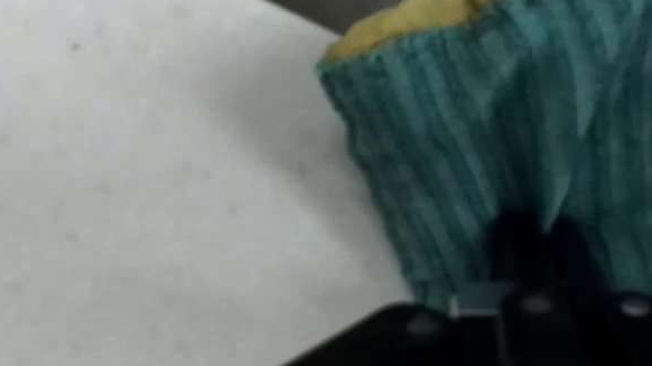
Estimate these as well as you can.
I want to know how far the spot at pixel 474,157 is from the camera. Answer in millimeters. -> ~149 millimeters
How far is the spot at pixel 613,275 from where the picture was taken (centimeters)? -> ~15.6 centimeters
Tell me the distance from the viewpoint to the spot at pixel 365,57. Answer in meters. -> ~0.146 meters
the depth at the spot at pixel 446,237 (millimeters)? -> ~158 millimeters
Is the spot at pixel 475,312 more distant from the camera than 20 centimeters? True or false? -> false
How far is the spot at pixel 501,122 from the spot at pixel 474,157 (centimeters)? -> ~0.8 centimeters
